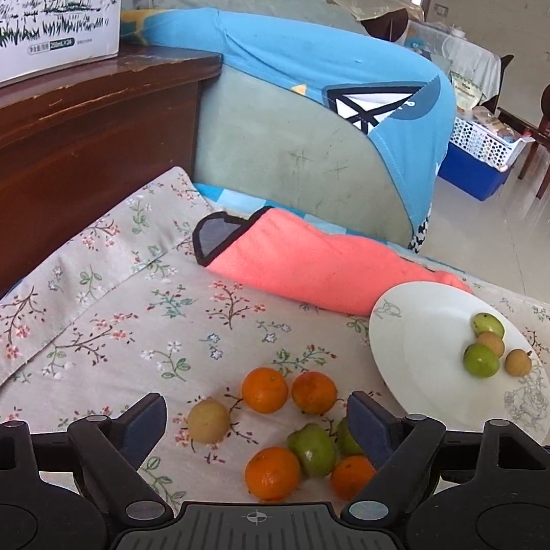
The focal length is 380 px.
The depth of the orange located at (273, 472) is 20.2cm.
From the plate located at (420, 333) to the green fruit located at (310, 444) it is 17.5cm.
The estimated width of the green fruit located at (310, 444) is 2.3cm.
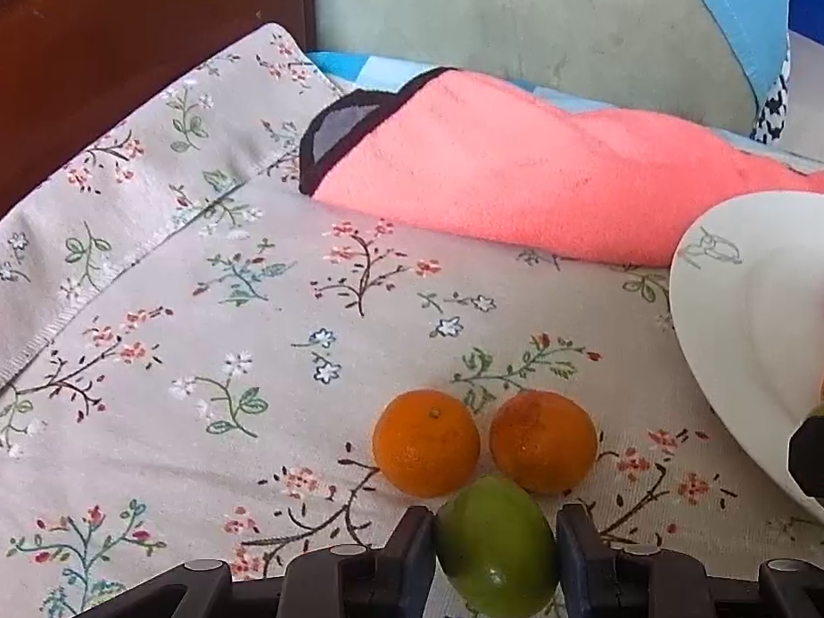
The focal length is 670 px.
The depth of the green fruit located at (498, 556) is 13.3cm.
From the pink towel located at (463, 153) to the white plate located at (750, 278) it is 13.4cm.
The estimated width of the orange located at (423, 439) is 3.1cm.
